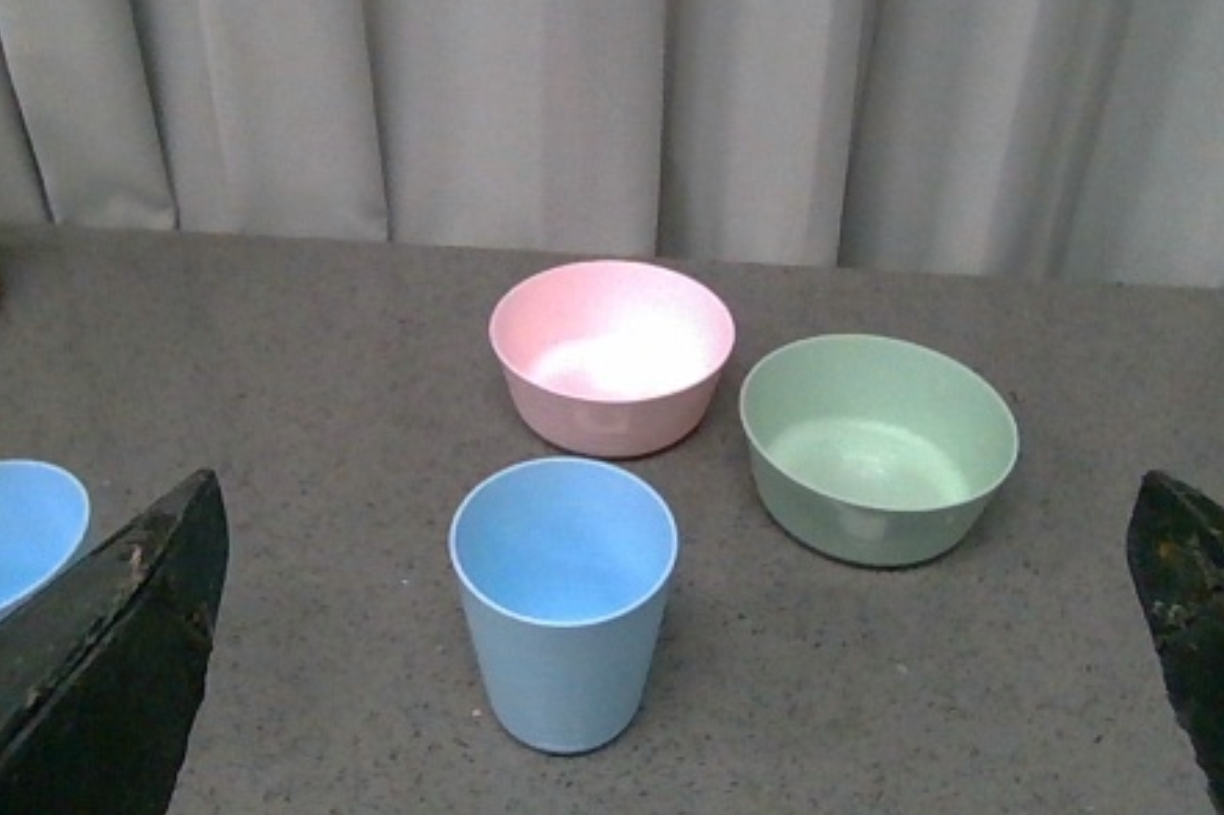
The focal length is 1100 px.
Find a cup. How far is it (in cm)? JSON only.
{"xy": [559, 545], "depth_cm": 41.3}
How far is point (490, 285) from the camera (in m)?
0.65
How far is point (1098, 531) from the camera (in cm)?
47.9
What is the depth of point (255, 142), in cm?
66.4
